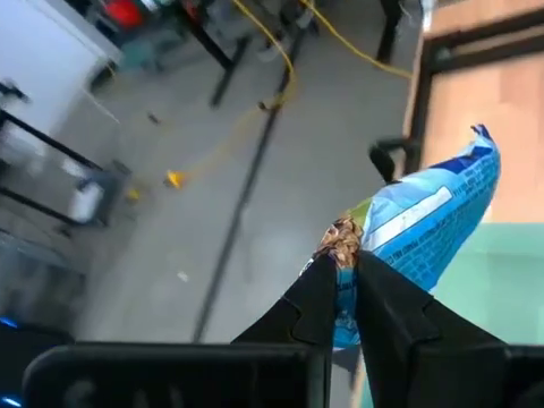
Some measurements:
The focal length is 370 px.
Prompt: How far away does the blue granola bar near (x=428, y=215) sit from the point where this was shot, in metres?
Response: 0.115 m

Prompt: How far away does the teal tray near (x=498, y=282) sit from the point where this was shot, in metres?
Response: 0.397 m

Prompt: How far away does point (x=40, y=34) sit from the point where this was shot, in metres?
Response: 4.503 m

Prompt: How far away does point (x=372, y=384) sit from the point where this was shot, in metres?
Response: 0.078 m

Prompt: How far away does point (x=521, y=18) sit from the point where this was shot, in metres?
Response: 0.543 m

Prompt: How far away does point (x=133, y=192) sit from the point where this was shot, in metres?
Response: 3.141 m

